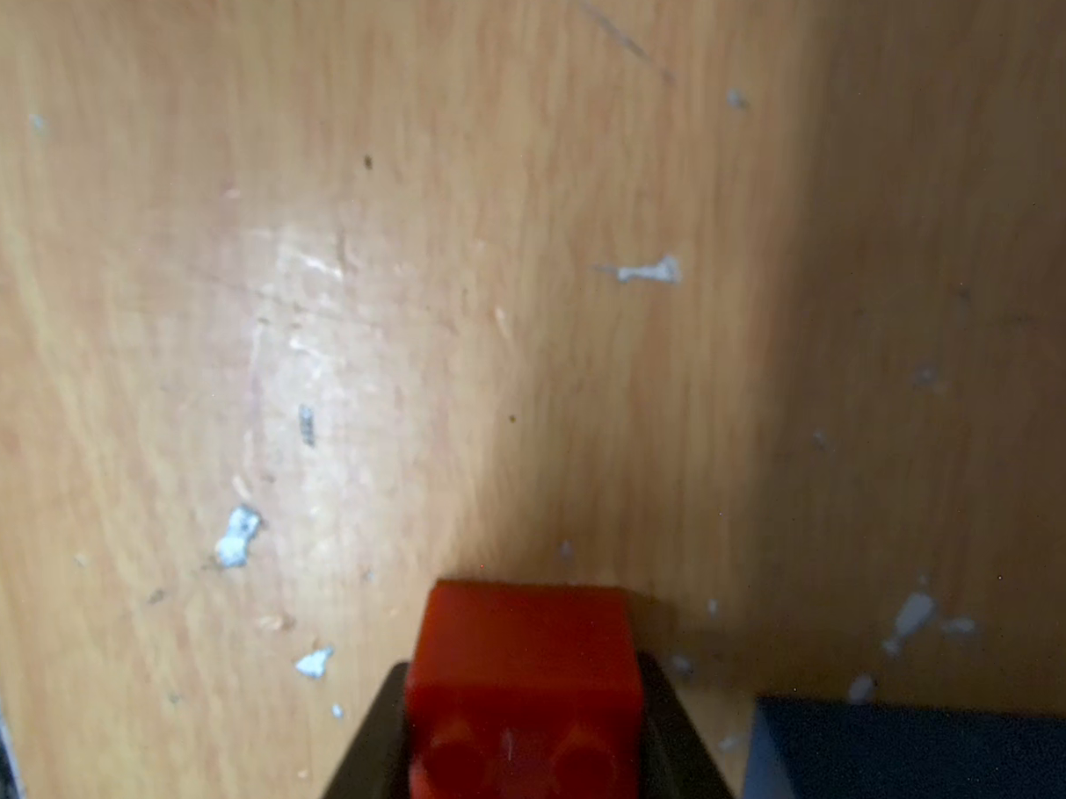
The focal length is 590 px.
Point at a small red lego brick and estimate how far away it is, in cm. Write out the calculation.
Pixel: (525, 698)
Endpoints: (409, 734), (638, 734)
Size in the image = 638 − 409 = 229 px
Actual size ≈ 3.0 cm
Depth = focal length × actual size / size in the image = 590 × 3.0 / 229 = 7.7 cm
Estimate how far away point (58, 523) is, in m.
0.100
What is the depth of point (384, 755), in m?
0.076
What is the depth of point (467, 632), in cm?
8.5
